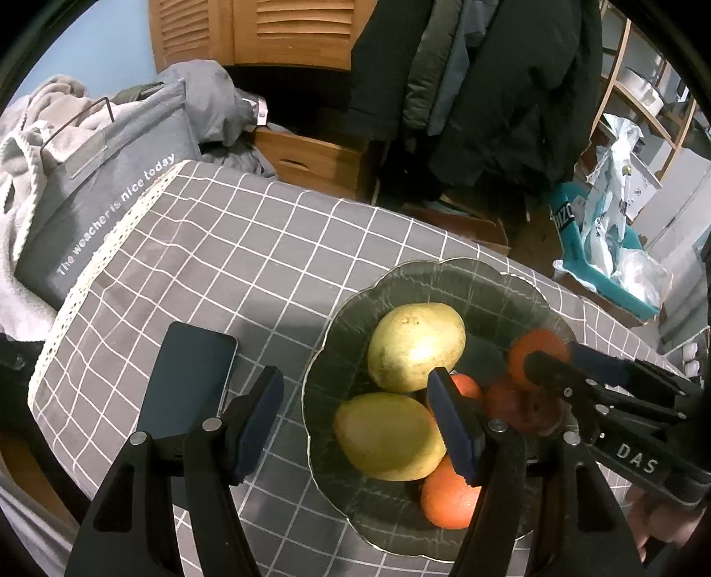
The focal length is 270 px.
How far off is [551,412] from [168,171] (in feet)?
1.637

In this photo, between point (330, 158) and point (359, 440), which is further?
point (330, 158)

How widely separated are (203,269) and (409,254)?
210 millimetres

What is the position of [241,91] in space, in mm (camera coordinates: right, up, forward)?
(-318, 589, 553)

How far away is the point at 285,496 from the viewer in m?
0.165

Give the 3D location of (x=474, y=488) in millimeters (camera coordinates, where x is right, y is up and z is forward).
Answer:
(77, -120, 129)

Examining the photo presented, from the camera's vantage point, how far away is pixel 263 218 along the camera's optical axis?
27.3 centimetres

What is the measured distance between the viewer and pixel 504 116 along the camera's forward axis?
306 mm

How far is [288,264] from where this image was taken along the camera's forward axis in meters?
0.261

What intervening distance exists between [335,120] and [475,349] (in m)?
0.718

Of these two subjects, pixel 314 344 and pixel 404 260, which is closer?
pixel 314 344

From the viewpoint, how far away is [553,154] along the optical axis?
0.361 metres

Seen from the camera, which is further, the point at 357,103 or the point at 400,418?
the point at 357,103

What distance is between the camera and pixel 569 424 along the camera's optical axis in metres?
0.159

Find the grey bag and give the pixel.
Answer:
(106,186)

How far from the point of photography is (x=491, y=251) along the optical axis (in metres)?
0.277

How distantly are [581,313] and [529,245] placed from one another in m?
0.331

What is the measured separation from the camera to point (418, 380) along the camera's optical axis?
0.171 m
